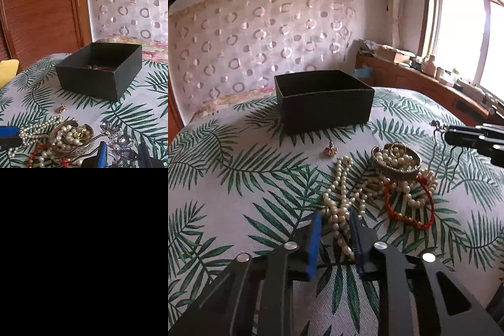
What's the distance to the jewelled hair comb at pixel [120, 152] from the camera position? Roughly is fine.
0.10 m
Which is farther away in this picture, the yellow cloth at pixel [2, 76] or pixel [130, 145]?
the yellow cloth at pixel [2, 76]
Find the real distance, not the image one, between the yellow cloth at pixel [2, 76] and pixel [130, 145]. Roughly is fine.
0.70 m
Depth ordering question: pixel [26, 148] in front of pixel [38, 70] relative to the camera? Return a boolean.
true
Determine whether pixel [120, 32] is positioned farther from the camera than pixel [17, 42]. Return a boolean.
true
What's the camera depth reading for pixel [153, 111]? Roughly is fine.
0.19 m
